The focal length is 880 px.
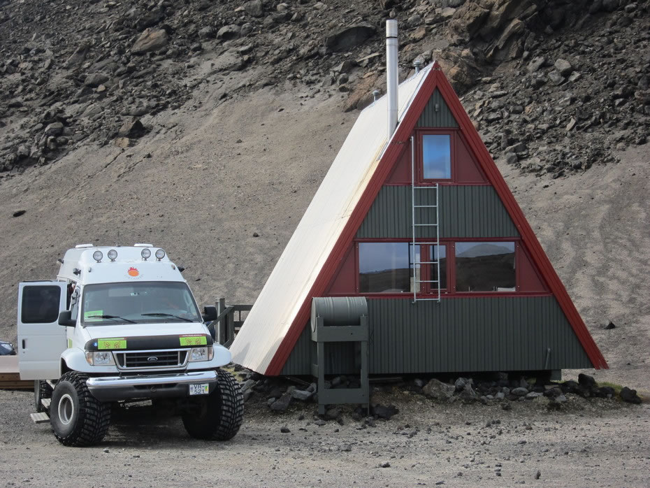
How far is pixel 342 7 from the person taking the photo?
230ft

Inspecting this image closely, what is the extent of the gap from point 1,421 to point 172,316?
5010mm

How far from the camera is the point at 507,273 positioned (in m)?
18.2

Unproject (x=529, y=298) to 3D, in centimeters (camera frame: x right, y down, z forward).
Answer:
(424, 112, 1819)

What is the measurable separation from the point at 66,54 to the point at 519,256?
63.5m

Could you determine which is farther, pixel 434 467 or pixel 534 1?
pixel 534 1

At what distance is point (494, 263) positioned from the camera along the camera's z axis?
1825 cm

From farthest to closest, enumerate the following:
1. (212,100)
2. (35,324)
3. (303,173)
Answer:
(212,100), (303,173), (35,324)

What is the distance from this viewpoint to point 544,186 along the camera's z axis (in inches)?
1837

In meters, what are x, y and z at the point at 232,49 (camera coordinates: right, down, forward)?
(-7.38, -15.45, 69.94)

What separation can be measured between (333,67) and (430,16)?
8151 mm

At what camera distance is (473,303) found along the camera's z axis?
59.1 feet

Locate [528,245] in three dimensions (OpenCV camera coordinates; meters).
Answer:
(4.22, 0.04, 18.19)

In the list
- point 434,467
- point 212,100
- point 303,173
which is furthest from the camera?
point 212,100

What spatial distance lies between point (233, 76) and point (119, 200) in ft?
57.7

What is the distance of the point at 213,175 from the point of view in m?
55.0

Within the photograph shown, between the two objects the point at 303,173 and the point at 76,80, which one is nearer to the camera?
the point at 303,173

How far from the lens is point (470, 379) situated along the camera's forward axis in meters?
17.8

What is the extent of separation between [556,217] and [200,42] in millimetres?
38289

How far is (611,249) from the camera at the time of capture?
40281 mm

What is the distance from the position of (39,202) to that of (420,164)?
141 feet

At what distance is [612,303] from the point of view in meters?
35.2

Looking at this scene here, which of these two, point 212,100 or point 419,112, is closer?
point 419,112
